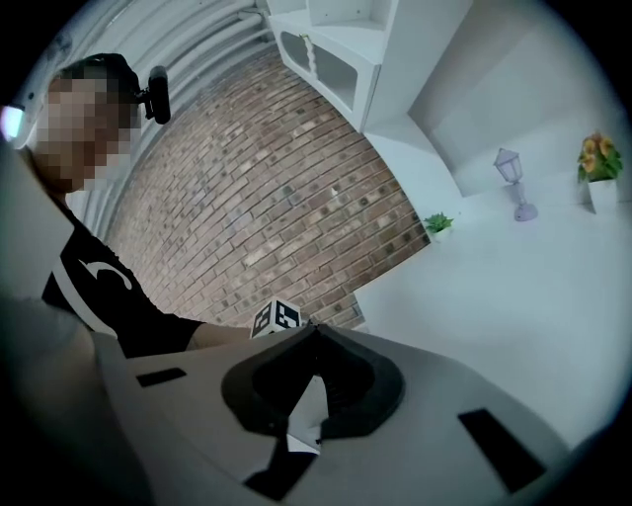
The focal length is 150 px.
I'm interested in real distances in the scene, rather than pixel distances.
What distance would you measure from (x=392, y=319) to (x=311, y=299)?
448 millimetres

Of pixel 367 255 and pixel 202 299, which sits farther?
pixel 202 299

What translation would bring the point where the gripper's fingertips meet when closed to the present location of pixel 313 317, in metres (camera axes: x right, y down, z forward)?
(-0.011, 0.270, 0.586)

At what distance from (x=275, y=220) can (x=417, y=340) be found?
2.148ft

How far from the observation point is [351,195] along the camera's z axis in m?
0.628

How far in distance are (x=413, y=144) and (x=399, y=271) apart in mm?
494

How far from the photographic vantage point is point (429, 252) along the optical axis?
1.471 feet

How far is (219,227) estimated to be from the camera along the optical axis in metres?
0.689

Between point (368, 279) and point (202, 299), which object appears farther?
point (202, 299)

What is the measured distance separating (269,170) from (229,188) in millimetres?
227

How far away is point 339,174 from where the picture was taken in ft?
2.047

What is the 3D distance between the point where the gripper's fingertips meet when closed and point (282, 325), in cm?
12.6

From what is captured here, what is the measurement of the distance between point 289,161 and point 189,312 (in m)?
1.096

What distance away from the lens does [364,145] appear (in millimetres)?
600

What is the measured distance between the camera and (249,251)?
0.688m

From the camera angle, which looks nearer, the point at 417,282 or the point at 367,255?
the point at 417,282

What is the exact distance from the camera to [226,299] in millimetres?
725

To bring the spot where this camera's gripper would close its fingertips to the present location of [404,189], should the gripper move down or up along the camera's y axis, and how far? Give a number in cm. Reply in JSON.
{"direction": "up", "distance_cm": 28.1}

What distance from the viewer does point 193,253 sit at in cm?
71.7

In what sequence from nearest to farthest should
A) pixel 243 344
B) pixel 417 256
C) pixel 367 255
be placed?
pixel 243 344 < pixel 417 256 < pixel 367 255

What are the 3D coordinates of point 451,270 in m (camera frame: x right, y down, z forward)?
(0.327, 0.046, 0.291)

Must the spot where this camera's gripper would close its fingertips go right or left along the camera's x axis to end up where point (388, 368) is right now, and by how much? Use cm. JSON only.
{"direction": "right", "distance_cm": 3.8}

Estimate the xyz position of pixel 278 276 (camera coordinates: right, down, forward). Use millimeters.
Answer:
(-181, 117, 687)

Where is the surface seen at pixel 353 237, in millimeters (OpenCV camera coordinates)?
(157, -60, 644)

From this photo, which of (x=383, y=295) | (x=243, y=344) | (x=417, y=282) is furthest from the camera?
(x=383, y=295)

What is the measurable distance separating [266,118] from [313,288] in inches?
36.18

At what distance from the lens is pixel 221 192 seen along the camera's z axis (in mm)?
671
